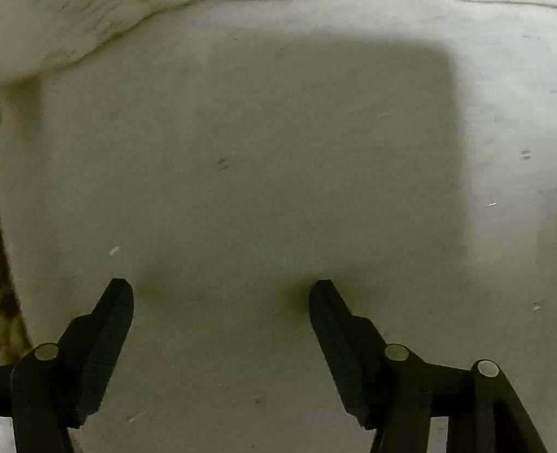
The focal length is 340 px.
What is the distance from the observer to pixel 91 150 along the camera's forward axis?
0.399ft

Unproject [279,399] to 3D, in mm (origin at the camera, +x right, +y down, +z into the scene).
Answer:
(3, 74, 131)

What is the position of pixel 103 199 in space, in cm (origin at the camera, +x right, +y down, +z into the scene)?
(-7.2, -1.0, 12.3)

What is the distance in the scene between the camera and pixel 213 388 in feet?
0.43

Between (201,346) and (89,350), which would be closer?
(89,350)

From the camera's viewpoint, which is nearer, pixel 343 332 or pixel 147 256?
pixel 343 332

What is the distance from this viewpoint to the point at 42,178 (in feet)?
0.40

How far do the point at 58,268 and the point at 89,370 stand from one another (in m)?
0.08

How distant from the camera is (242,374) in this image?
0.13m

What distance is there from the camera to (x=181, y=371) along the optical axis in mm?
130

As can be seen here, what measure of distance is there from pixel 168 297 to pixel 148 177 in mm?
49

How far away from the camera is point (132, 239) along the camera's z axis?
12.5 centimetres

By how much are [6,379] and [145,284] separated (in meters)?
0.07

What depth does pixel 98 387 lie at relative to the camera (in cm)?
7.4

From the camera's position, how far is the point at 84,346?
0.08m

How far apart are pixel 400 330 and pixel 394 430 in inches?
3.09

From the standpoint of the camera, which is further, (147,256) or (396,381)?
(147,256)

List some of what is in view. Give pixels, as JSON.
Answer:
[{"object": "white garment", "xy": [278, 156]}]
